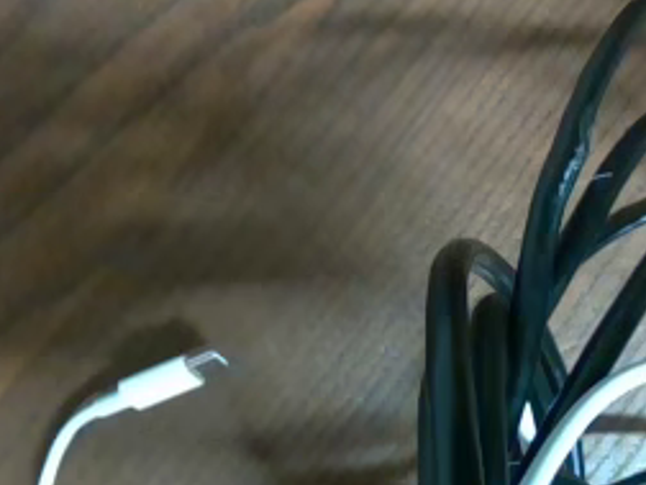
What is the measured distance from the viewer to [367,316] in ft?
0.699

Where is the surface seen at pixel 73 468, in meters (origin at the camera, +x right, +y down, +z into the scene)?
(-0.060, 0.055, 0.211)

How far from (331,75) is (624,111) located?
7.8 centimetres

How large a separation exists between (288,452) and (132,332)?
48 millimetres

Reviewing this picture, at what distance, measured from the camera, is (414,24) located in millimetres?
220

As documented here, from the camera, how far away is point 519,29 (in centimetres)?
22.0

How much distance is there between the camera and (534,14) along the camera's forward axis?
22.0cm

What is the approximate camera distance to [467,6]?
0.723ft

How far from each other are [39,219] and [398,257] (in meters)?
0.087

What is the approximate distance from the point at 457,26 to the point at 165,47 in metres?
0.073

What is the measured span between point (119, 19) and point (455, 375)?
161 millimetres

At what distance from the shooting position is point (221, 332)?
21.3 cm

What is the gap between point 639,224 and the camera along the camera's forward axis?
214mm

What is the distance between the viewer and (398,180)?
0.709 feet

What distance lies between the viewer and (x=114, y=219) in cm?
21.7

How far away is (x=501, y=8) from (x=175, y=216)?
99 millimetres

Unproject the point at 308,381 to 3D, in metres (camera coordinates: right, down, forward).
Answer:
(-0.003, 0.035, 0.212)

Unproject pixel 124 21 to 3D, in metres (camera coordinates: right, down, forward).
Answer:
(-0.047, -0.053, 0.222)
